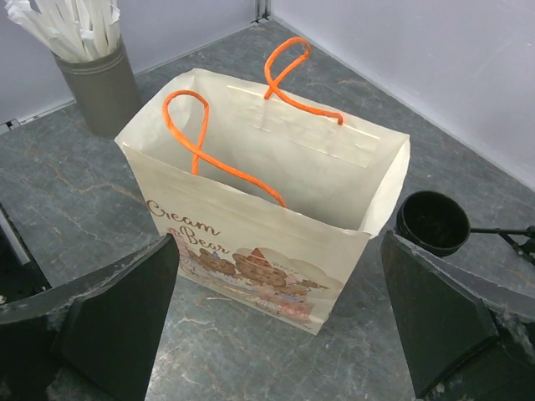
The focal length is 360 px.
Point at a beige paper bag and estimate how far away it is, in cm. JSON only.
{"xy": [271, 254], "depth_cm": 32.4}
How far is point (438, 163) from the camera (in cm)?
66.9
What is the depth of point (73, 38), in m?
0.498
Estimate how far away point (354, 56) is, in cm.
81.3
